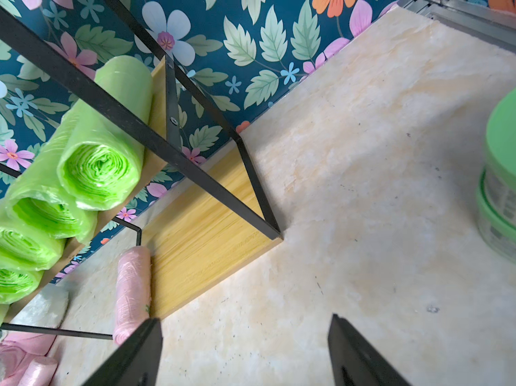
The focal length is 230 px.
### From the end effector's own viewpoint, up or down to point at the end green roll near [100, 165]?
Shift up.

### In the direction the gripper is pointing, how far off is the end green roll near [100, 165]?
8.4 cm ahead.

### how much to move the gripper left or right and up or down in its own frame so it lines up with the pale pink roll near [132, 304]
It's 15.2 cm left and 18.2 cm down.

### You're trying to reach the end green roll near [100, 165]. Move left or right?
The answer is left.

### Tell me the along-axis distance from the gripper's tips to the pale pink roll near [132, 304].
It's 16.8 cm.

